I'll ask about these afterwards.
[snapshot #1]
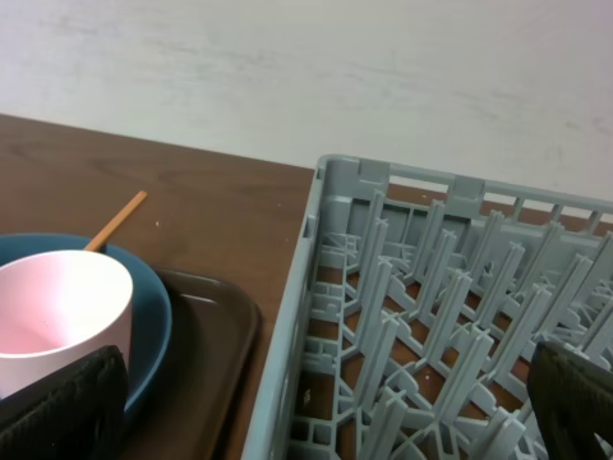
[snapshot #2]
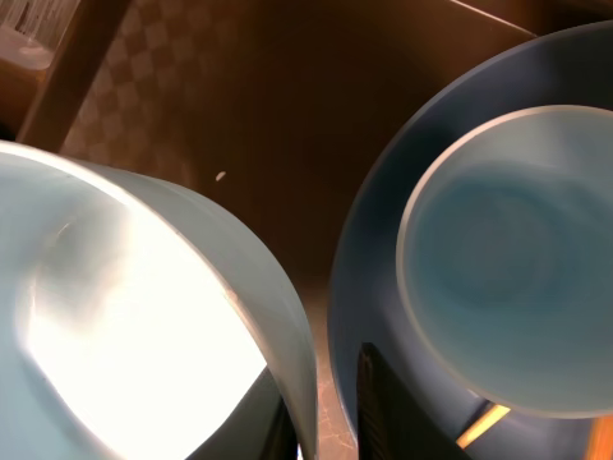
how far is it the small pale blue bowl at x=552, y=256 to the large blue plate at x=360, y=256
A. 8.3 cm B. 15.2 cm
A
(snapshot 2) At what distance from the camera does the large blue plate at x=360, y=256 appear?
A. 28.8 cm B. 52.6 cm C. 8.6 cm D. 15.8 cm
D
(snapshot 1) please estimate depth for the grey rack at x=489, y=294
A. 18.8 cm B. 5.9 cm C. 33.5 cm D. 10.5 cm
C
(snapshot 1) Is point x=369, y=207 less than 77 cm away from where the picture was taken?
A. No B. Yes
B
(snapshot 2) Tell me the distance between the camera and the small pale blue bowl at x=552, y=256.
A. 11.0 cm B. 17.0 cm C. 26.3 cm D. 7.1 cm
B
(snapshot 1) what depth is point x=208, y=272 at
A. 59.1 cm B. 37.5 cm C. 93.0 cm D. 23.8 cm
B
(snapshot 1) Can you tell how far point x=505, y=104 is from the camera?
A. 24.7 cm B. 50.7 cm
B
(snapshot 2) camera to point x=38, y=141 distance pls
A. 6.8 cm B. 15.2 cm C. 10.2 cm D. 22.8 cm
D
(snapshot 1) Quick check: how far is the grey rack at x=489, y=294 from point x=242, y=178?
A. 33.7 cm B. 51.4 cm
A
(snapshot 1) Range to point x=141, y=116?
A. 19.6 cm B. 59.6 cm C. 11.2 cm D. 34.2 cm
B
